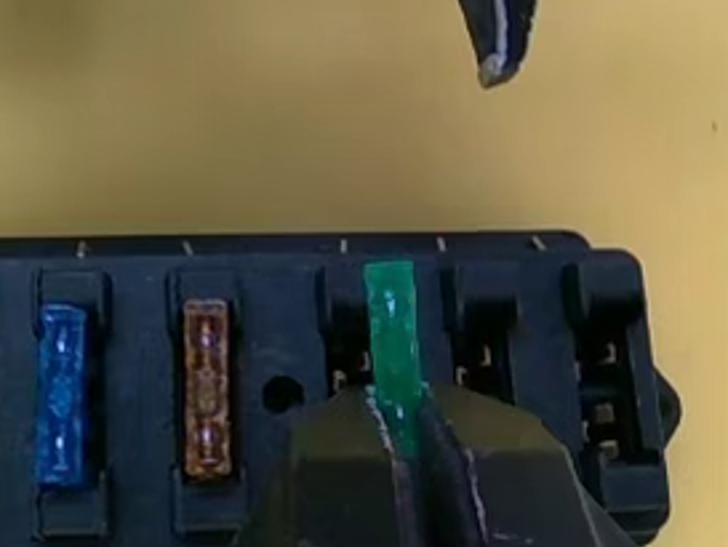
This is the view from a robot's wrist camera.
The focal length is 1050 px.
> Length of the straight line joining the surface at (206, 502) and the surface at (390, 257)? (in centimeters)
Roughly 3.6 cm.
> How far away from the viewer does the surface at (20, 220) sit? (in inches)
Roughly 5.7 in.
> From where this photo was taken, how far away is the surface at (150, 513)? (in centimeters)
Roughly 11.3 cm.
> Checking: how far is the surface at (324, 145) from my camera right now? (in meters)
Roughly 0.154 m.
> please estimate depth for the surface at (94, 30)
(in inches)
Roughly 6.0 in.
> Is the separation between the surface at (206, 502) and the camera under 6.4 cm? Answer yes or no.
No.
